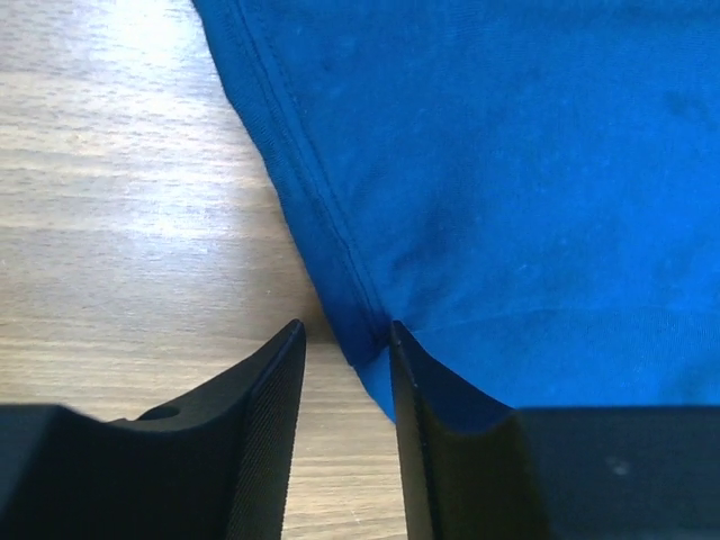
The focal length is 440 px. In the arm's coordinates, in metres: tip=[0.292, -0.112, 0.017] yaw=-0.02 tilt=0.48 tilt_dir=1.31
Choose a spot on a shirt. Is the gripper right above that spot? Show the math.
Shirt: at (473, 169)
Going straight down, the gripper lands at: (343, 326)
Gap right in the image ≈ 0.041 m
Gap up in the image ≈ 0.053 m
Image right, in the arm's axes = (cos(yaw), sin(yaw)) = (cos(-0.02), sin(-0.02)) = (1.000, -0.020)
Image up, in the arm's axes = (-sin(yaw), cos(yaw)) = (0.020, 1.000)
Move = gap right × image right + gap up × image up = 0.041 × (1.000, -0.020) + 0.053 × (0.020, 1.000) = (0.042, 0.052) m
Target = tip + move = (0.292, -0.112) + (0.042, 0.052) = (0.334, -0.060) m
Distance to move = √(0.042² + 0.052²) = 0.067 m
Lined up (within 0.02 m)? 0.067 ≥ 0.02, so no
